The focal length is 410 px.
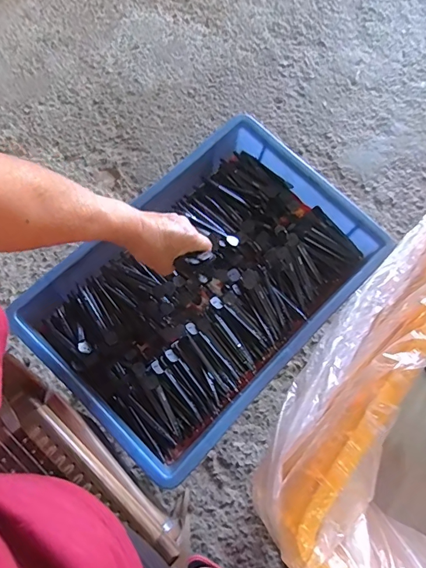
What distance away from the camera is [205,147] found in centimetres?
58.3

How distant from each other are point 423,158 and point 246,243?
68.5 centimetres

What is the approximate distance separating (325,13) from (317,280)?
0.929 m

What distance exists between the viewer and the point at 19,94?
3.434 ft

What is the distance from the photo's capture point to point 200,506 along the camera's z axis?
0.780 metres

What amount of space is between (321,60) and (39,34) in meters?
0.743

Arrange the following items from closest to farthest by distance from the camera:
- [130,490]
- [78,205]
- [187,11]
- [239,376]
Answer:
[78,205]
[130,490]
[239,376]
[187,11]

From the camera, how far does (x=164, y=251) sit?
1.499 ft

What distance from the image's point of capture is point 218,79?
1.088 m

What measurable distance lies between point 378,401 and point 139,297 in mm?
339

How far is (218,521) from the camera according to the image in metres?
0.772

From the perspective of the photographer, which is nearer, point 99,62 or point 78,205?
point 78,205

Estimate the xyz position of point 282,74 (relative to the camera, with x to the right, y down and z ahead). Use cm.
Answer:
(17.8, -53.5, 110.2)

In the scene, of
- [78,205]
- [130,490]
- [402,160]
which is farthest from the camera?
[402,160]

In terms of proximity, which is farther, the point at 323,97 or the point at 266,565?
the point at 323,97

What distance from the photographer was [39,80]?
1.067 m

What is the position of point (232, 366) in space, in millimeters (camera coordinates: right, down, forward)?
(26, 110, 545)

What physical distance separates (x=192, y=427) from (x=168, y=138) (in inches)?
29.49

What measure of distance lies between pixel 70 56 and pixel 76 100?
136mm

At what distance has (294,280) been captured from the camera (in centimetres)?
58.1

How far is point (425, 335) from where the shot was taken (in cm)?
32.3

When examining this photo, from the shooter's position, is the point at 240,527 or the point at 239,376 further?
the point at 240,527

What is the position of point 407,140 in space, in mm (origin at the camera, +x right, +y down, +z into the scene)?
(476, -348, 1055)
